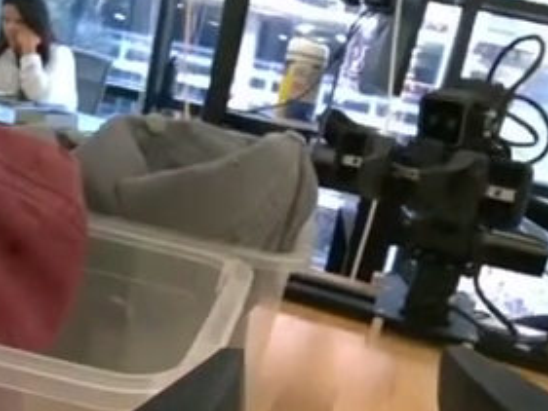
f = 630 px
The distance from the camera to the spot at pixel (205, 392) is 3.3 inches.
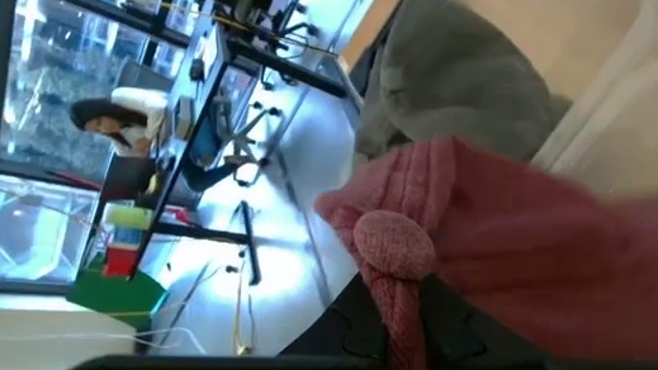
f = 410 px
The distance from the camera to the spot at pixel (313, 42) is 111.3 inches.
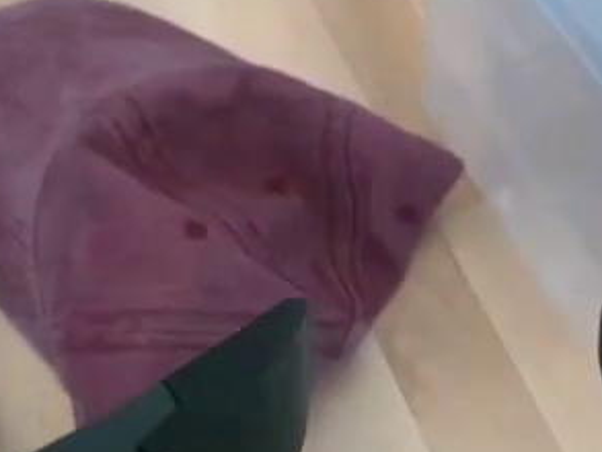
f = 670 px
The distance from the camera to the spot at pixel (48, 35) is 11.7 inches.
